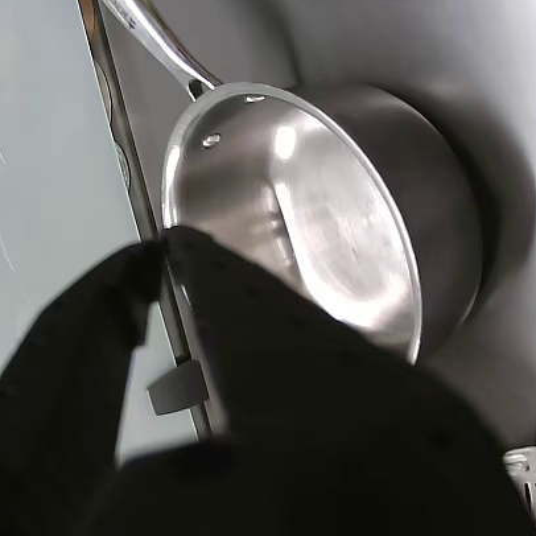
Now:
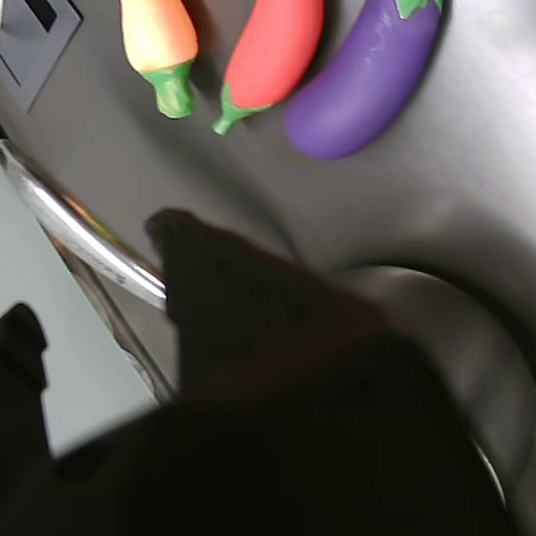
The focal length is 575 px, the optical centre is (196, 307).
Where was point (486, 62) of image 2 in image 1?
out of view
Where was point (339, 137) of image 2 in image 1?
out of view
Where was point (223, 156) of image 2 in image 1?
out of view
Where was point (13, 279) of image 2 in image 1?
[36, 44]
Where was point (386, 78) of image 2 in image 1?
out of view
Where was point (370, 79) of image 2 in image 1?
out of view
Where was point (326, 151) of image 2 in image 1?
out of view
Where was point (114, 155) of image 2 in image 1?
out of view
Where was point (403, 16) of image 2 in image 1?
out of view
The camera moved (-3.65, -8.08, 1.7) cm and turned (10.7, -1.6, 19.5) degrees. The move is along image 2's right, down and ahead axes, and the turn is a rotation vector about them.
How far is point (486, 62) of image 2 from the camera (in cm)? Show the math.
In image 1: out of view, so can't triangulate
Estimated depth ≈ 22.5 cm
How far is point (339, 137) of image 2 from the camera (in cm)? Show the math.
In image 1: out of view, so can't triangulate
Estimated depth ≈ 27.3 cm
